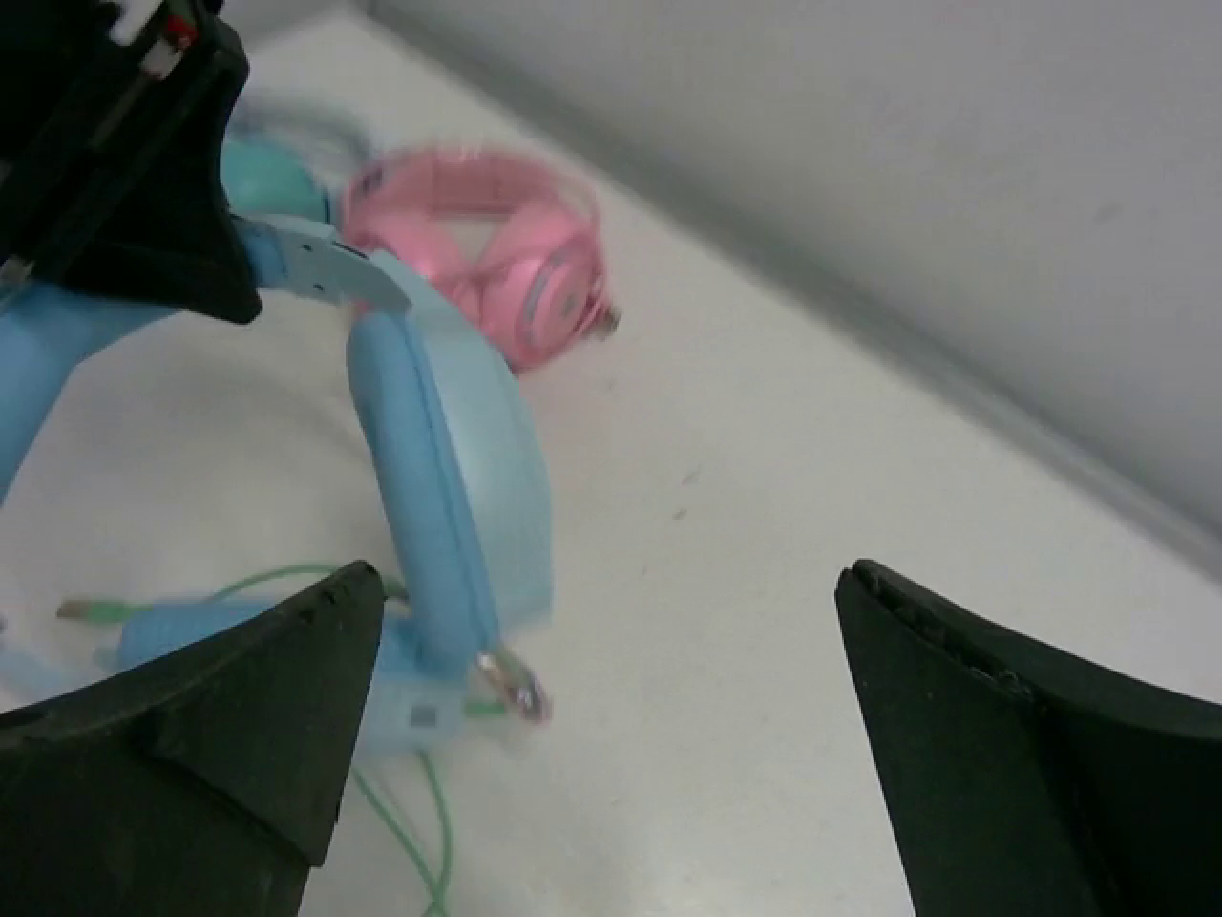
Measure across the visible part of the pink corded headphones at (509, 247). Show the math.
Real span ~ 20.5 cm
Endpoints: (389, 156), (614, 327)
Span in the image = sqrt((614 - 389)**2 + (327 - 156)**2) = 283 px
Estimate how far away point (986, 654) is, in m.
0.094
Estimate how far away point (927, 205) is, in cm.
54.1
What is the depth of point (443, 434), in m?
0.222
